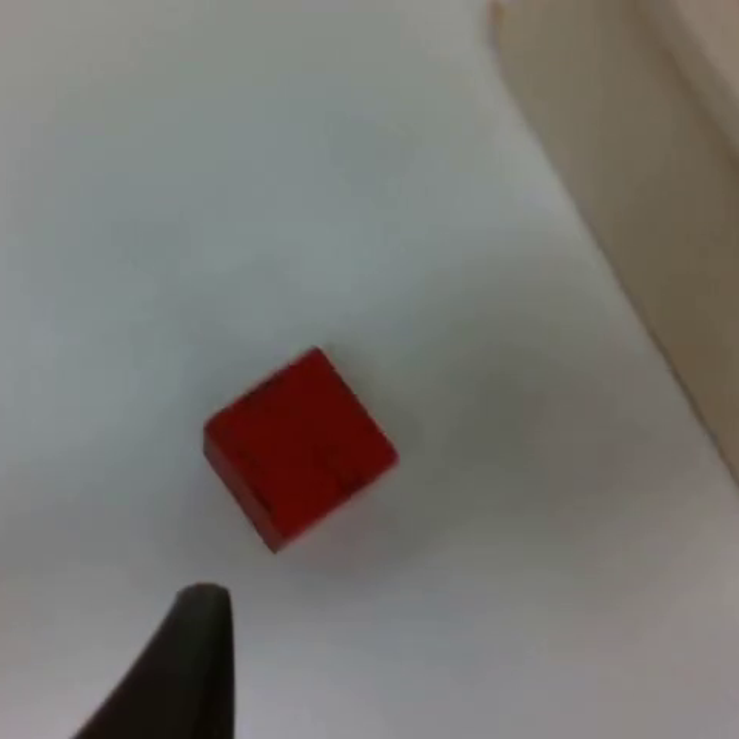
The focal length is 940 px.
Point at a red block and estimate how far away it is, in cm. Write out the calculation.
Position in the image: (300, 447)
Opposite edges: (252, 388), (338, 506)
Size in the image = √((338 - 252)² + (506 - 388)²) = 146 px
Physical size ≈ 4.8 cm
Depth = focal length × physical size / size in the image = 940 × 4.8 / 146 = 30.9 cm
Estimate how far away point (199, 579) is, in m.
0.344
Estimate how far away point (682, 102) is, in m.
0.296
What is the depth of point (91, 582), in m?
0.340
